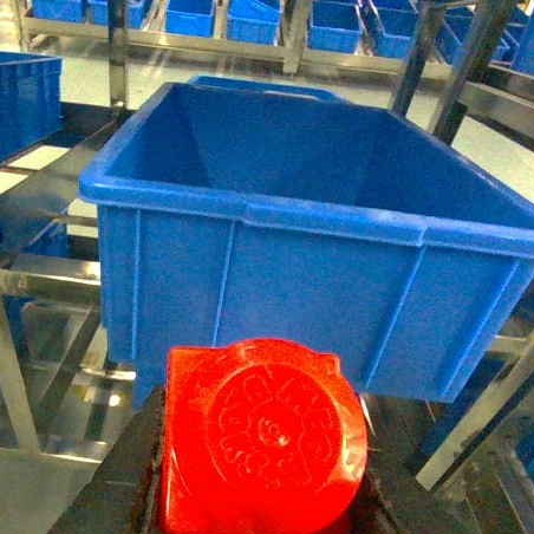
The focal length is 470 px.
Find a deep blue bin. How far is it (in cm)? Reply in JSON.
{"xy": [356, 253], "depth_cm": 33.2}
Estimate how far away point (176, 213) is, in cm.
32.7
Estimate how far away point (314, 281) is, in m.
0.350
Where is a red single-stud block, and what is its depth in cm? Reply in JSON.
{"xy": [266, 454], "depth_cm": 7.0}
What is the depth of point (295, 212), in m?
0.311
